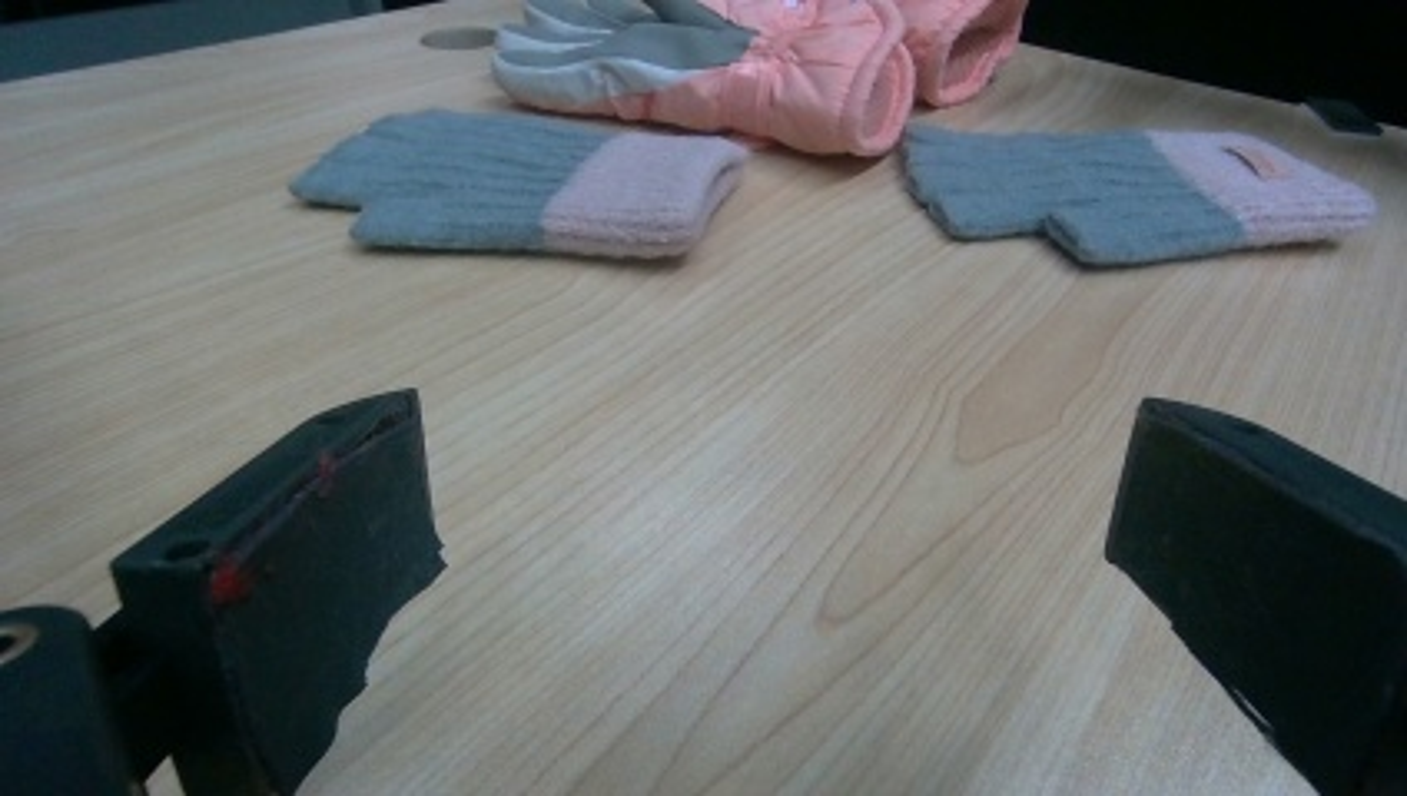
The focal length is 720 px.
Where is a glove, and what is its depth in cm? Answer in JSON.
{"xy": [462, 180], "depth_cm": 26.1}
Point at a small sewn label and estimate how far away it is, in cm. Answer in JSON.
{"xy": [1262, 164], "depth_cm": 27.7}
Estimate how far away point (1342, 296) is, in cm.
23.7
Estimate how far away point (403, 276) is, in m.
0.231
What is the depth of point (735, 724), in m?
0.125
